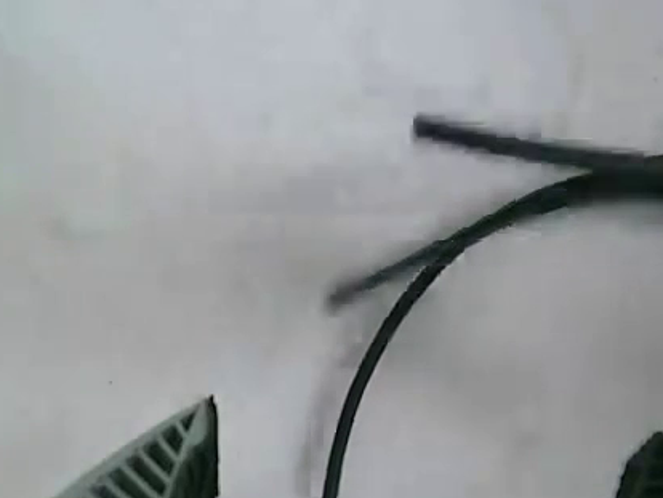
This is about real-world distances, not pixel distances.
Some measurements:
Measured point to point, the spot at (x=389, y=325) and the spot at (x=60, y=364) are 0.075 m apart.
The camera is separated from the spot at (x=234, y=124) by 0.164 m.
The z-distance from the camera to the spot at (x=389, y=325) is 0.159 m.
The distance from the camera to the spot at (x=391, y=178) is 0.165 m.
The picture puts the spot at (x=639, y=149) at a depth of 0.168 m.
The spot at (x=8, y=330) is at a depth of 0.158 m.
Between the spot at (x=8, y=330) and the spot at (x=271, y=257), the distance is 0.062 m.
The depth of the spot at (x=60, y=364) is 0.158 m.
